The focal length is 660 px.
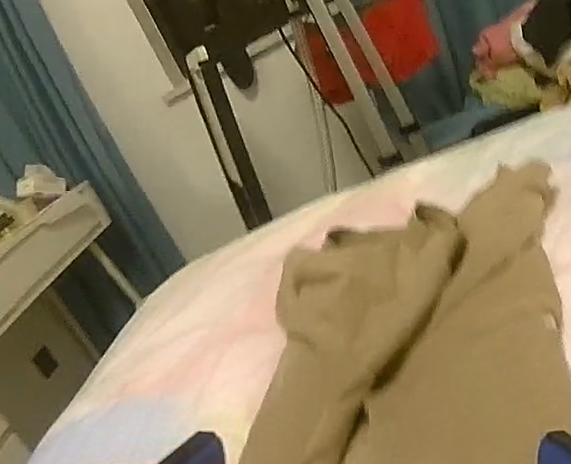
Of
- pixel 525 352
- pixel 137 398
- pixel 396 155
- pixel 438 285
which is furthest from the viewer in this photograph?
pixel 396 155

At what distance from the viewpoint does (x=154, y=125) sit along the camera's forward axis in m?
2.261

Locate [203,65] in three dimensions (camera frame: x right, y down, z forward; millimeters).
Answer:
(-191, -379, 1466)

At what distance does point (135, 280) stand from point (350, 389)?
2.035 meters

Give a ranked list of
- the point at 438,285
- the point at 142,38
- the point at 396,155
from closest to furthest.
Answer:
the point at 438,285 → the point at 396,155 → the point at 142,38

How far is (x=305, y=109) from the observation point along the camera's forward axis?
1.997 meters

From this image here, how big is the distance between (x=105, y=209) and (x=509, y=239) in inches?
79.41

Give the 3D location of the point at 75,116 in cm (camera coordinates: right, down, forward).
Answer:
(-75.1, -41.6, 224.1)

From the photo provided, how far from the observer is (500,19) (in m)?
1.609

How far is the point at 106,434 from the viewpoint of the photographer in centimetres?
63.3

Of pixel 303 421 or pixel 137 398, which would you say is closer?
pixel 303 421

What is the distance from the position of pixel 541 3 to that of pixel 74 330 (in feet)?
6.367

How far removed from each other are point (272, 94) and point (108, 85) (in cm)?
62.2

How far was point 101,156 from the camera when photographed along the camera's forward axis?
2256mm

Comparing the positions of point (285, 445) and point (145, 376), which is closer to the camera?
point (285, 445)

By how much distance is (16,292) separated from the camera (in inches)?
68.45

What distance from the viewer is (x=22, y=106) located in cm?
223.3

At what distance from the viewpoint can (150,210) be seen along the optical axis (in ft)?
7.760

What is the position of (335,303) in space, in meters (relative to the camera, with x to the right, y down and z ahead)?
(0.043, 0.062, 0.572)

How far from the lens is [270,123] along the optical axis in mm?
2074

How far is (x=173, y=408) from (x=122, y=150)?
6.040 feet

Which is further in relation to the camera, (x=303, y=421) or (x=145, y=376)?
(x=145, y=376)

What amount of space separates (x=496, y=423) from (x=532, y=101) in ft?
3.978
